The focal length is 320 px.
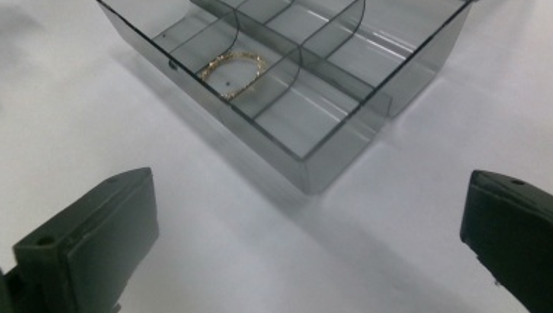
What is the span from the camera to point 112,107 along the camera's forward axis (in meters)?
0.211

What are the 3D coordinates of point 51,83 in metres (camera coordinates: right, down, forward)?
(-0.165, -0.053, 0.233)

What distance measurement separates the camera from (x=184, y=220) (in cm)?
16.1

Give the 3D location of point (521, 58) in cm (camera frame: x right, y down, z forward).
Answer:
(14.3, -5.7, 18.2)

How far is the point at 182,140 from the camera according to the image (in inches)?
7.39

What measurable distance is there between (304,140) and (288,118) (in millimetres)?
18

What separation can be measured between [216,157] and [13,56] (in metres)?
0.213

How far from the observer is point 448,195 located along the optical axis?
147 millimetres

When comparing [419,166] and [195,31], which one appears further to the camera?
[195,31]

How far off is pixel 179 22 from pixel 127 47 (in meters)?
0.044

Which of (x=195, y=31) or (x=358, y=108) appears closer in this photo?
(x=358, y=108)

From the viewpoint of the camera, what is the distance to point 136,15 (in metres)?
0.222

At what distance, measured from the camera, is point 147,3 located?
0.730ft

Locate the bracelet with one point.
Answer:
[232, 73]

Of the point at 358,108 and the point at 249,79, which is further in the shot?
the point at 249,79

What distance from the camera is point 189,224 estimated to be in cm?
15.9

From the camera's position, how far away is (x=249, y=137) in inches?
5.92

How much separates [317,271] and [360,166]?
0.186ft
